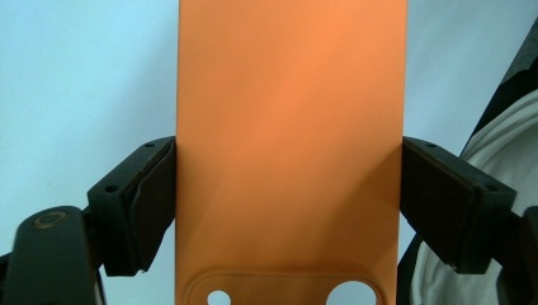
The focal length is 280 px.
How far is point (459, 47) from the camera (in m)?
0.240
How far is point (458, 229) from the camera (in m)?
0.066
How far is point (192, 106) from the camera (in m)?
0.084
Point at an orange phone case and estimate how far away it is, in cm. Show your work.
Location: (289, 79)
Endpoints: (179, 151), (400, 153)
Size in the image = √((400 − 179)² + (153 − 151)²) = 221 px
True size ≈ 6.8 cm
Distance from the camera = focal length × true size / size in the image = 280 × 6.8 / 221 = 8.6 cm
